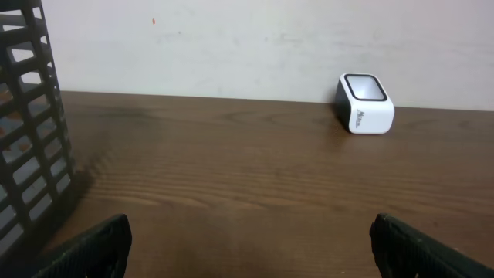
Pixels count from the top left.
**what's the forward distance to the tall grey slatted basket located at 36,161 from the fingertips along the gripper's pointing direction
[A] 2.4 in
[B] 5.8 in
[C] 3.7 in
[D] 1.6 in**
[B] 5.8 in

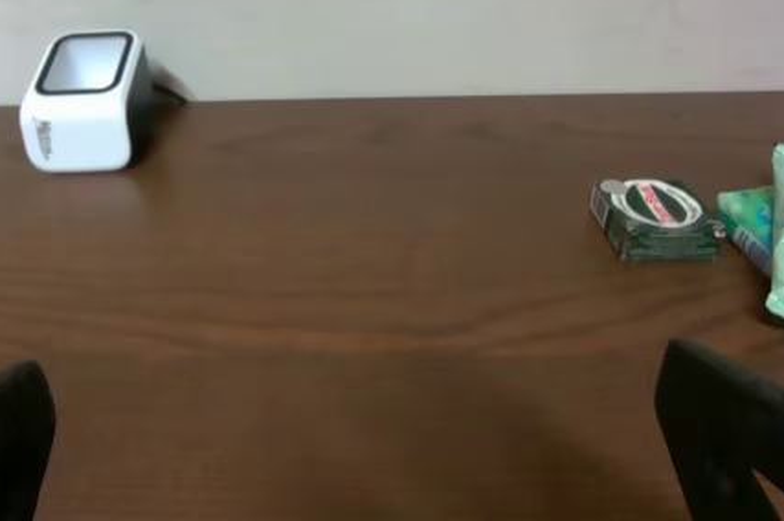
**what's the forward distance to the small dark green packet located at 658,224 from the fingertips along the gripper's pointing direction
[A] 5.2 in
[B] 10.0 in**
[B] 10.0 in

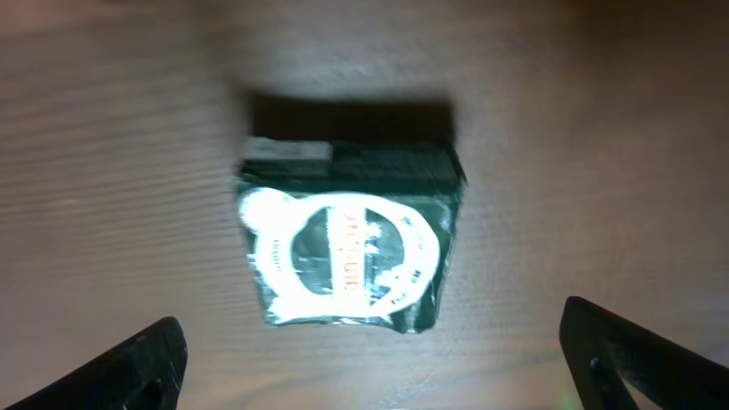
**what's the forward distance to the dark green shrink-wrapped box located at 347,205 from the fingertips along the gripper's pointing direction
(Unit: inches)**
0.7 in.

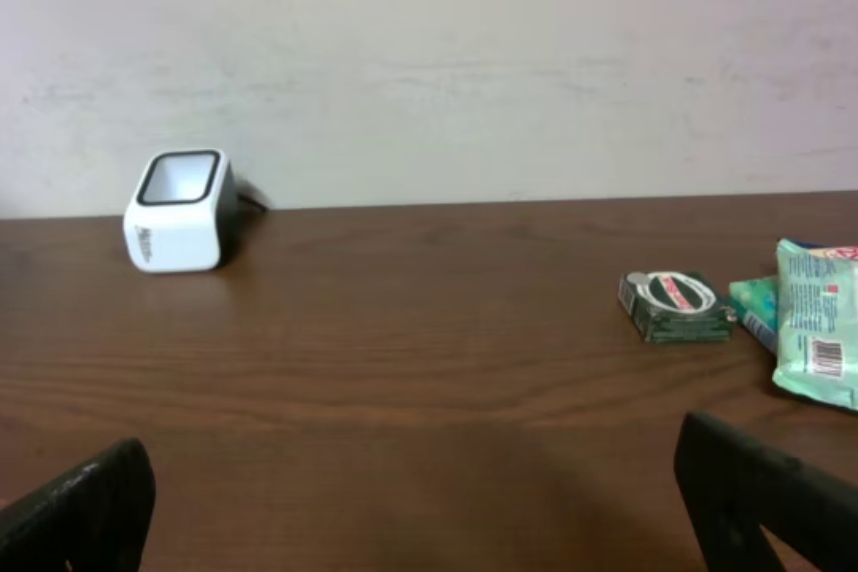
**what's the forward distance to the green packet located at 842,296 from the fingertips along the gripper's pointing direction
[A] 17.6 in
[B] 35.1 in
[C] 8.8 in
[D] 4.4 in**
[C] 8.8 in

